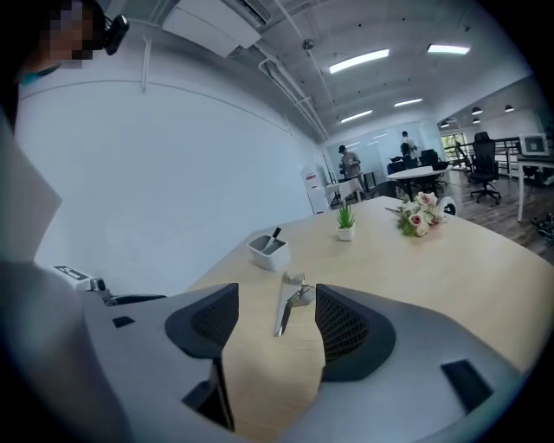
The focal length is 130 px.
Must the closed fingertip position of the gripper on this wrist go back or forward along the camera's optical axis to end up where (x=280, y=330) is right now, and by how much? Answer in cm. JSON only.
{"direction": "forward", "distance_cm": 8.5}

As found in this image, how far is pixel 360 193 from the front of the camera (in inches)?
128.17

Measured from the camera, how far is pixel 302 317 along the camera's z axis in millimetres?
207

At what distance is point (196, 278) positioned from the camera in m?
0.664

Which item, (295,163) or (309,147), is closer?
(295,163)

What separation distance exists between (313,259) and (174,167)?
920 mm

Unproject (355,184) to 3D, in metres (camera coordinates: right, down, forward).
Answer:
(2.079, -0.940, 3.076)

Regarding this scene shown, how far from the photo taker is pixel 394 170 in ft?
9.540

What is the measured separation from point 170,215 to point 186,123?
2.394ft

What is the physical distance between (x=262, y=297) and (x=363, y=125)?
5.712m

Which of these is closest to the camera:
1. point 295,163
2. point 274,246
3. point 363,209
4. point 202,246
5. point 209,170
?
point 274,246

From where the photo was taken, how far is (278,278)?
0.358 m

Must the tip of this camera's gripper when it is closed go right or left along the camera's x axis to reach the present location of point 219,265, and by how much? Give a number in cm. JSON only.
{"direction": "left", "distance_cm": 27.6}

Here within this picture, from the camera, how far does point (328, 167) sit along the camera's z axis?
434.5 centimetres

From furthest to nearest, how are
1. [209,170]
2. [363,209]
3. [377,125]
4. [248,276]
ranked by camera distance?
[377,125], [209,170], [363,209], [248,276]

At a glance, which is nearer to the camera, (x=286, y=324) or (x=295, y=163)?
(x=286, y=324)

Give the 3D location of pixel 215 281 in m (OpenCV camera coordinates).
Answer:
(-0.230, 0.234, 0.450)

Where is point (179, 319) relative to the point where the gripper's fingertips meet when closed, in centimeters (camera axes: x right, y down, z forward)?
(-3.4, -1.0, -6.6)

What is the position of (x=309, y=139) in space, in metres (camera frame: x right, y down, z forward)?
(1.171, -2.841, 4.110)

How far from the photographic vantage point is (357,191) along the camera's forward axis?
10.361 feet

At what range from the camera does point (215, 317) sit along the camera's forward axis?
0.204 feet

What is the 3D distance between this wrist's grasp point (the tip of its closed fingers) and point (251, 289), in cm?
28.5

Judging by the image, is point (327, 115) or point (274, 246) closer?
point (274, 246)

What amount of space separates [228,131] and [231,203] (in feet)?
2.506

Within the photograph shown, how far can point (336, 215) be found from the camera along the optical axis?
72.8cm

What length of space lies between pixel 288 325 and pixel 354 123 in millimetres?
5738

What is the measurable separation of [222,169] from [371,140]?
16.815 feet
